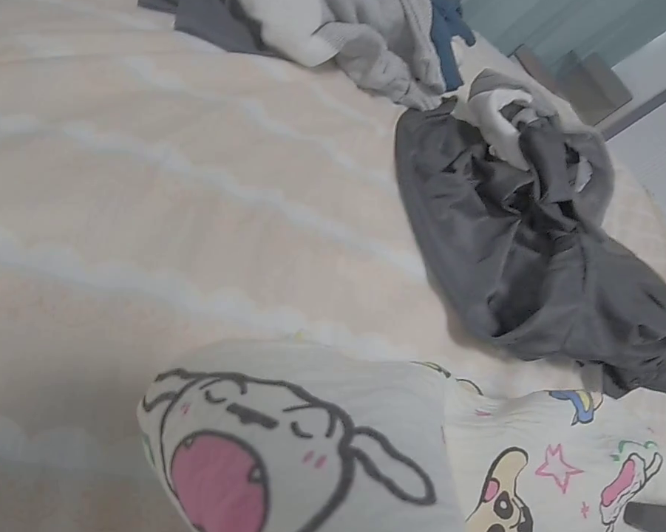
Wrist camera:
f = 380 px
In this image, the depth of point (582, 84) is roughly 56.2 in.
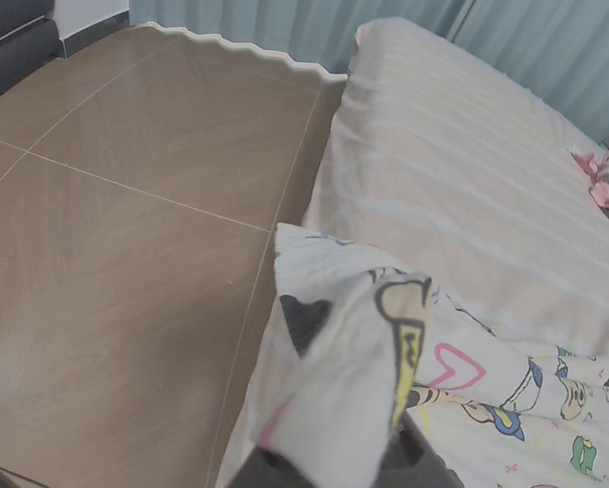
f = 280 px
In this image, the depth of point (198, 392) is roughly 19.1 in.
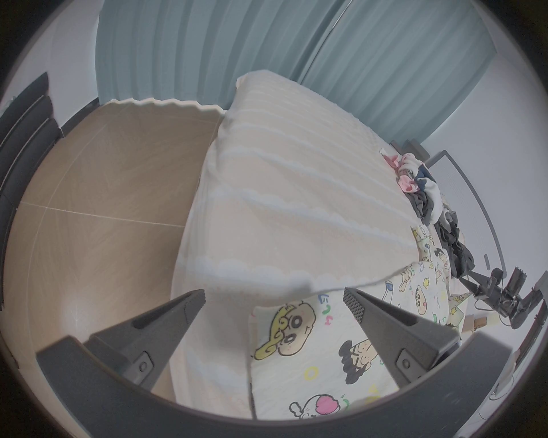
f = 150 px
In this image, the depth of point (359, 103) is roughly 37.7 in.
